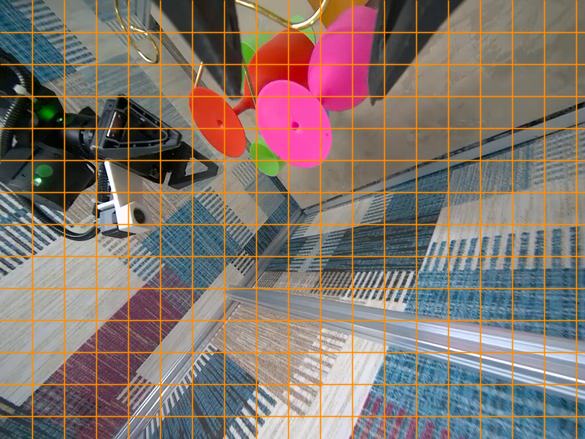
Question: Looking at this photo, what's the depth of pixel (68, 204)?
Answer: Pixel (68, 204) sits about 33.9 centimeters away.

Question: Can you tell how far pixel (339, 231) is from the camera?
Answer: I'd estimate 68.7 centimeters.

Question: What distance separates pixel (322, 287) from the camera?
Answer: 53.5 centimeters.

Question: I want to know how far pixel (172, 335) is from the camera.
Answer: Maybe 69.3 centimeters.

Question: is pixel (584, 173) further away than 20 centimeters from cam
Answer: yep

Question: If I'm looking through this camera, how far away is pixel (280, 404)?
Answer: It's roughly 36.4 centimeters from the lens.

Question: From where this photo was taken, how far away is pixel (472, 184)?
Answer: That's 44.1 centimeters.

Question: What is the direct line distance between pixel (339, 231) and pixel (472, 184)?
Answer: About 33.1 centimeters, straight-line.

